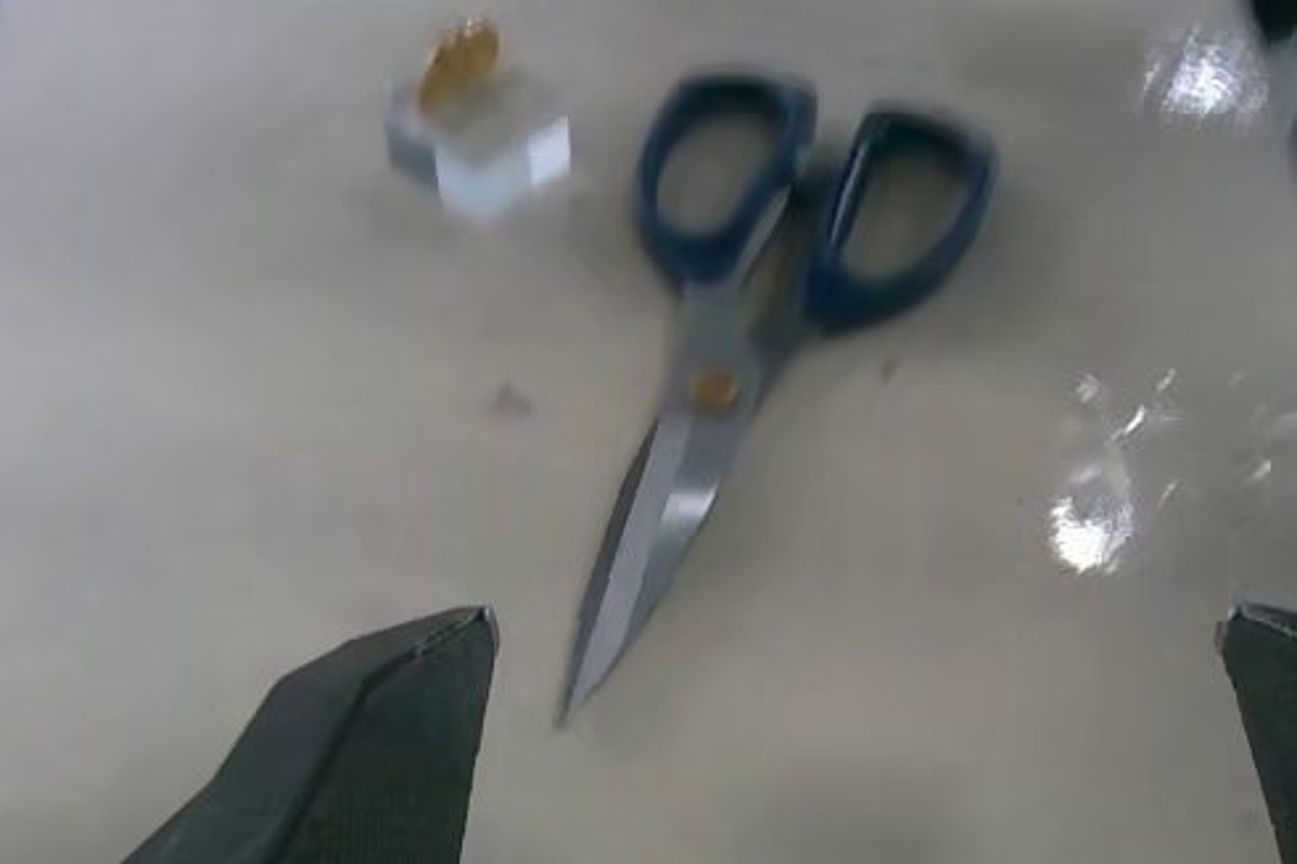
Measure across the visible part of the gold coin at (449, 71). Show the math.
Actual size ≈ 2.3 cm
Endpoints: (418, 103), (492, 28)
Size in pixels = √((492 - 418)² + (103 - 28)²) = 105 px
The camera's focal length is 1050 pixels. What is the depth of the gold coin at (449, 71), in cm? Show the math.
Distance from the camera = focal length × actual size / size in pixels = 1050 × 2.3 / 105 = 23.0 cm
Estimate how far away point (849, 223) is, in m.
0.224
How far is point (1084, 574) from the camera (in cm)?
17.4
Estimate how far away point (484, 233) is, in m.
0.218
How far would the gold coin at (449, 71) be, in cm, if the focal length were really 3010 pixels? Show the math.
Distance from the camera = focal length × actual size / size in pixels = 3010 × 2.3 / 105 = 65.9 cm
